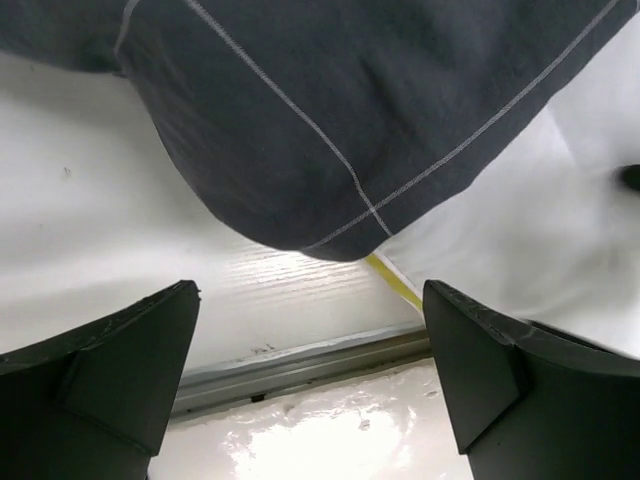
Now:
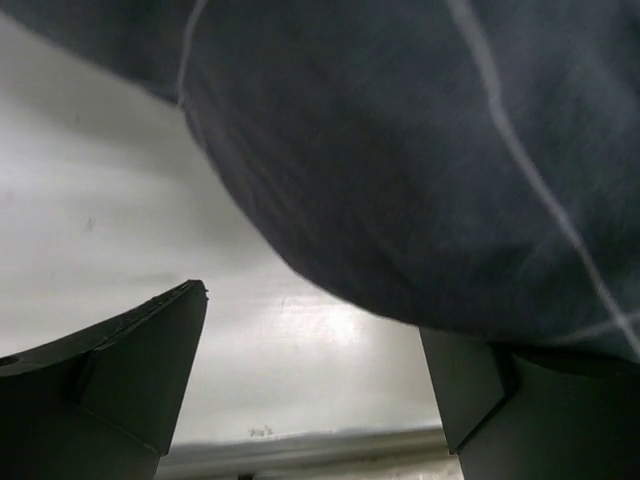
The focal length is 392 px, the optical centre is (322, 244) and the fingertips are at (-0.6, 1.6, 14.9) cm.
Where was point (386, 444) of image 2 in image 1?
[382, 351]
